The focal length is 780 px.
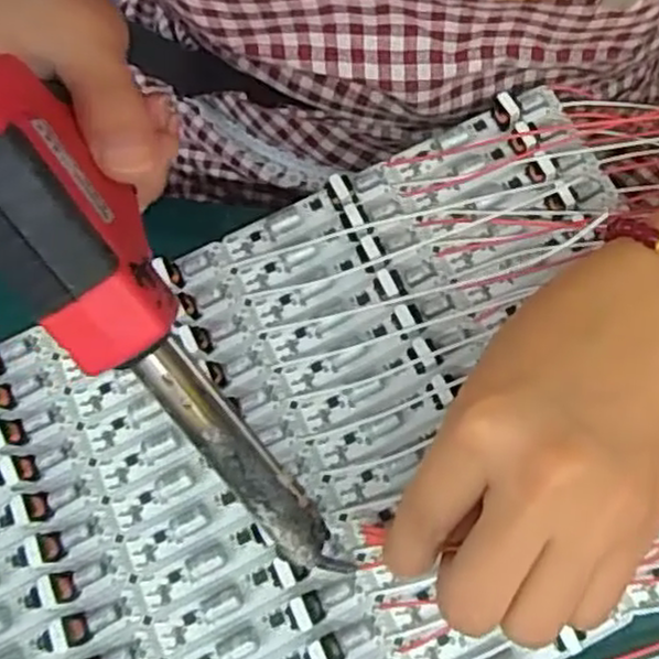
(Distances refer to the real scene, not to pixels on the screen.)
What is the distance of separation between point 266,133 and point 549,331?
238mm

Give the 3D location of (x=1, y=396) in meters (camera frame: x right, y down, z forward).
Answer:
(-0.120, 0.023, 0.315)

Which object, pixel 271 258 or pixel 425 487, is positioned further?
pixel 271 258

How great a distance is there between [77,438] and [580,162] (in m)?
0.222

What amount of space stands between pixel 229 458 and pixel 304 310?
0.281 feet

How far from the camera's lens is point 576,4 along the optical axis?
241 millimetres

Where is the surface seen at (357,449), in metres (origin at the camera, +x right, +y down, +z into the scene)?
(0.012, 0.043, 0.294)

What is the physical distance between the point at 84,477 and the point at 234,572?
0.067 metres

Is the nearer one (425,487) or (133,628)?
(425,487)

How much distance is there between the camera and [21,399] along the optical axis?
1.045 feet

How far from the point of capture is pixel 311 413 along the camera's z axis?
0.986ft

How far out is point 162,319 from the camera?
0.730 ft

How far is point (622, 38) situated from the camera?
277 millimetres

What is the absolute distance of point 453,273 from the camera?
0.303m

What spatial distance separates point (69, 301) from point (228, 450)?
0.063 metres

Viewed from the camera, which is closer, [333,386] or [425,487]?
[425,487]

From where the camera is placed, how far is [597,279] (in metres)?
0.228

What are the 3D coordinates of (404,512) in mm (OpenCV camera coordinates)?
(24, 55, 241)

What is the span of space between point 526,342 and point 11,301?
21.3cm

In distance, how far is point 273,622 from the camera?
0.284 metres

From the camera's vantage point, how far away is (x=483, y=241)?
0.304 metres
